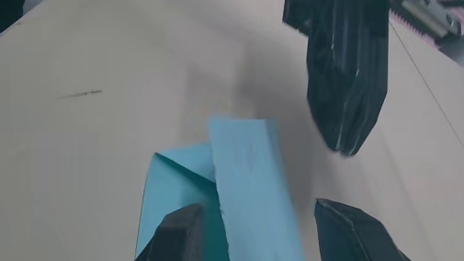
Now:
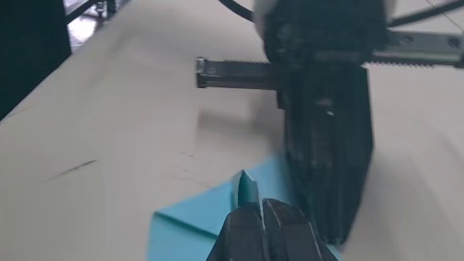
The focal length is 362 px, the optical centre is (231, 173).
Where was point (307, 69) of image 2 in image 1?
moved
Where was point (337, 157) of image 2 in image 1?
moved
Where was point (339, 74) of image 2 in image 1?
moved
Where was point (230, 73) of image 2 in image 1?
moved
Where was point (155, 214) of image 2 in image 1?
moved
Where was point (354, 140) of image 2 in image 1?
moved
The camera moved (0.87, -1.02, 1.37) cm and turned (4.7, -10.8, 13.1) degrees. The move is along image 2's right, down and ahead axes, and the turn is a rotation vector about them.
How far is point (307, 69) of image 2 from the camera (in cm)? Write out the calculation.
In image 1: it moved, so can't triangulate
Depth ≈ 14.9 cm
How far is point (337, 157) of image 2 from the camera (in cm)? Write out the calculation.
In image 1: it moved, so can't triangulate
Depth ≈ 13.9 cm
